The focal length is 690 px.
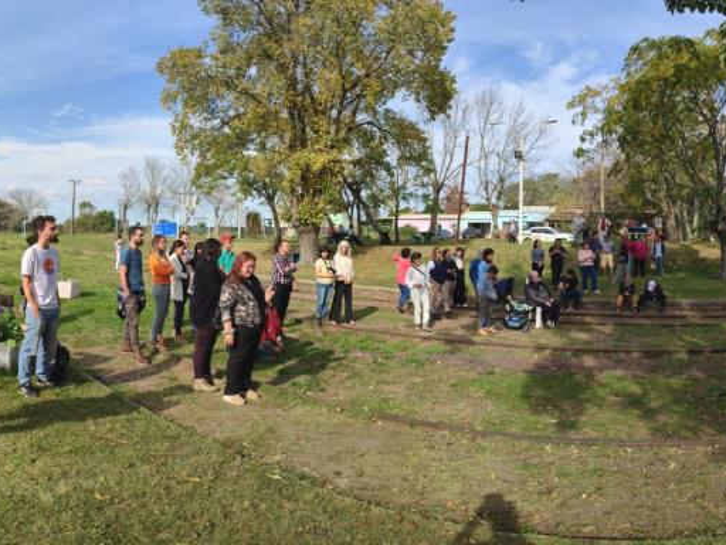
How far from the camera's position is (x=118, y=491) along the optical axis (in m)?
4.79

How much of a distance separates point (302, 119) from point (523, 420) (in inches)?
873

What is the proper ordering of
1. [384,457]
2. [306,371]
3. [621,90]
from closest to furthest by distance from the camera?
[384,457], [306,371], [621,90]

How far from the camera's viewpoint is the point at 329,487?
16.7 ft

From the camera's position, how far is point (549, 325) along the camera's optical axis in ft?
43.7

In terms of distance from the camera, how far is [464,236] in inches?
2185

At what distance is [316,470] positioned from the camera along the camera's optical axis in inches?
217

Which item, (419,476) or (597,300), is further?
(597,300)

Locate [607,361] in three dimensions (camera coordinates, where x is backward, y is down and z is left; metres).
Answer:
(-10.06, 1.31, -3.62)

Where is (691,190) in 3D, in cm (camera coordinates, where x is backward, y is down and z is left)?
(-2659, -321, -1291)

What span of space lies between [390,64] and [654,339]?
17.3 metres

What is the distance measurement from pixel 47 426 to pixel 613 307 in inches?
490

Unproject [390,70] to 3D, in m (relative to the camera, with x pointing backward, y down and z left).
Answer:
(-26.17, -7.68, -1.06)

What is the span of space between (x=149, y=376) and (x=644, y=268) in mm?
18635

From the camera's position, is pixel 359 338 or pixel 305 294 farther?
pixel 305 294

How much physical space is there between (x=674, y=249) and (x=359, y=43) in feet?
48.4

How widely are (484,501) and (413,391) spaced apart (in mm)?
3440

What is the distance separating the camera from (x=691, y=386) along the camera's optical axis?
8473 mm

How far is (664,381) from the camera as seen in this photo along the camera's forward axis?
877 cm

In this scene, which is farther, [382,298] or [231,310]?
[382,298]

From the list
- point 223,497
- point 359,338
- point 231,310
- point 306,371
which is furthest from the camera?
point 359,338

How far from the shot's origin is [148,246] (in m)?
45.9

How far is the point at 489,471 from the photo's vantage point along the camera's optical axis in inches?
219
